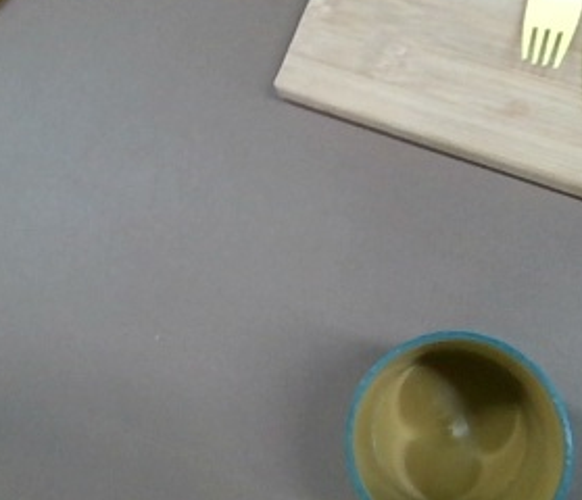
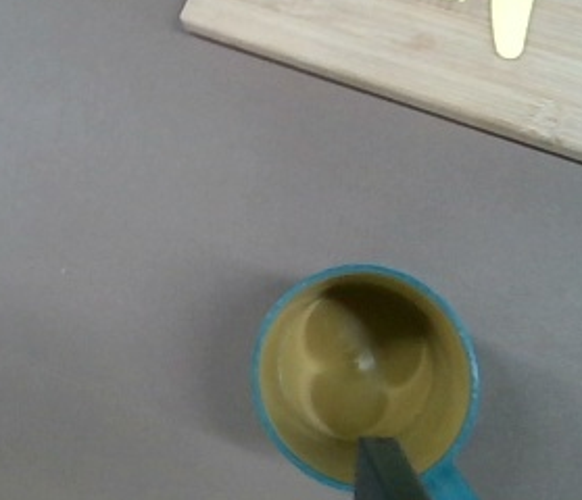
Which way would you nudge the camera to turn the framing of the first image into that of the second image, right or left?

right

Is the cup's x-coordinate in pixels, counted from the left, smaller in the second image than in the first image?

yes

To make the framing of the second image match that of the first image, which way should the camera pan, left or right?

left

